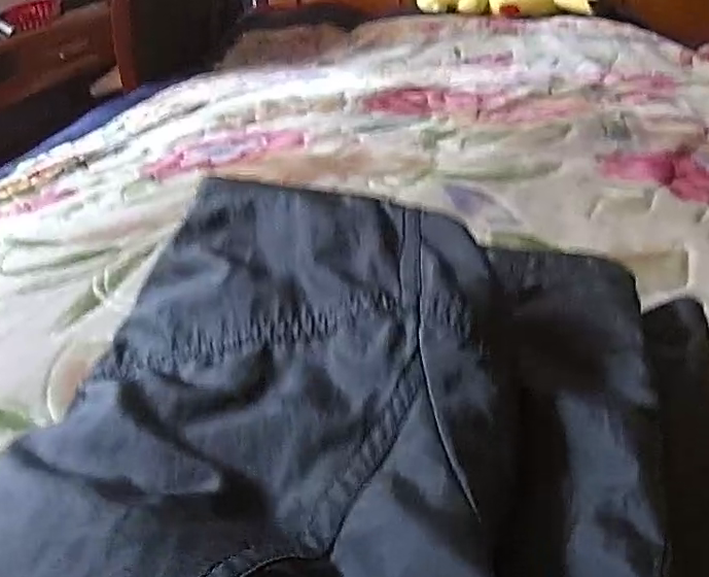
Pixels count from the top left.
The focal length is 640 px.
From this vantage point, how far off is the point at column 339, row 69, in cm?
127.6

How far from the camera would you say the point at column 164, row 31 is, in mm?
1393

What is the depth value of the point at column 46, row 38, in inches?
61.3

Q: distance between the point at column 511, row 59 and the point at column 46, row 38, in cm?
120.6

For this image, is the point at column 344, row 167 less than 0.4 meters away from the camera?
no

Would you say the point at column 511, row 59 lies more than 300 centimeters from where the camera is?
no

